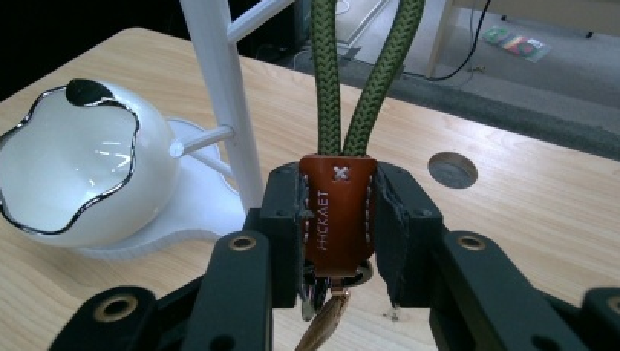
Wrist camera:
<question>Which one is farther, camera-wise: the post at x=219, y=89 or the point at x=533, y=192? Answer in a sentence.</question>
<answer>Comparing the point at x=533, y=192 and the post at x=219, y=89, the more distant object is the point at x=533, y=192.</answer>
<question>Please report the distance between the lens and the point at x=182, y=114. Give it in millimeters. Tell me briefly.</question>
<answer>The depth of the point at x=182, y=114 is 407 mm.</answer>
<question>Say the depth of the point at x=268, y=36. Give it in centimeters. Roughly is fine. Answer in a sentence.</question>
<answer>The point at x=268, y=36 appears at a camera distance of 163 cm.</answer>
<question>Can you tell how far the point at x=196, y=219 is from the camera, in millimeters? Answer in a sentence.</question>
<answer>In this image, the depth of the point at x=196, y=219 is roughly 297 mm.</answer>
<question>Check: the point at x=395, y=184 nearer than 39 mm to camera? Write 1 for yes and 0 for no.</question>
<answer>0</answer>
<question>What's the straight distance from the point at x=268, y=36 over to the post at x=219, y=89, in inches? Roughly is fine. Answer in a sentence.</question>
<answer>The straight-line distance between the point at x=268, y=36 and the post at x=219, y=89 is 63 in.</answer>
